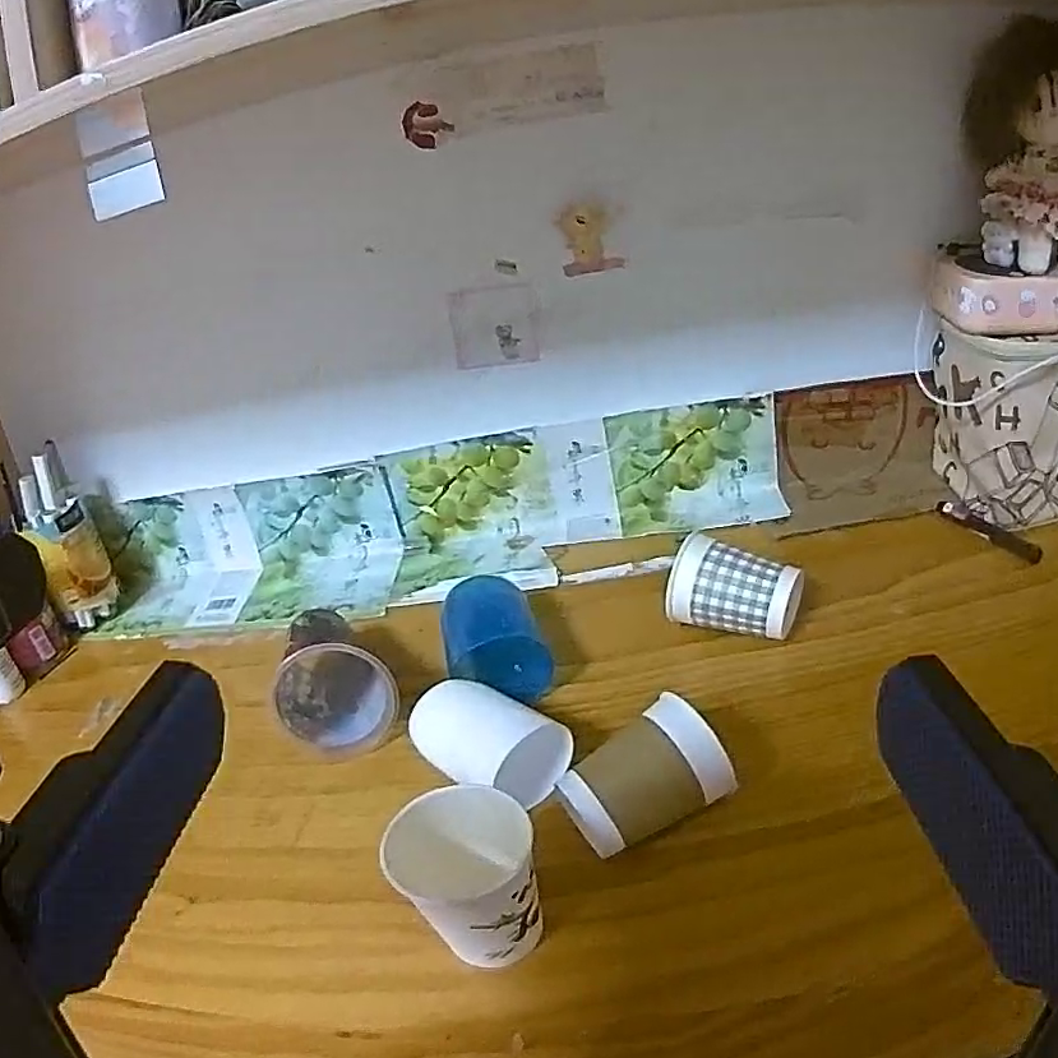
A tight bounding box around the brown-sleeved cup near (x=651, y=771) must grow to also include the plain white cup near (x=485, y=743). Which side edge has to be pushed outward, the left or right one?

left

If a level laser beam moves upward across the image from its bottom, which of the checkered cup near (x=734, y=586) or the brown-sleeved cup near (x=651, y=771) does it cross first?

the brown-sleeved cup

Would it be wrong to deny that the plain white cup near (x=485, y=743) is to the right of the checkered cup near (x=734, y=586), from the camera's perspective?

no

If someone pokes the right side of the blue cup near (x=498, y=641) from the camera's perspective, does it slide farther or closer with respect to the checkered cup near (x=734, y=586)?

farther

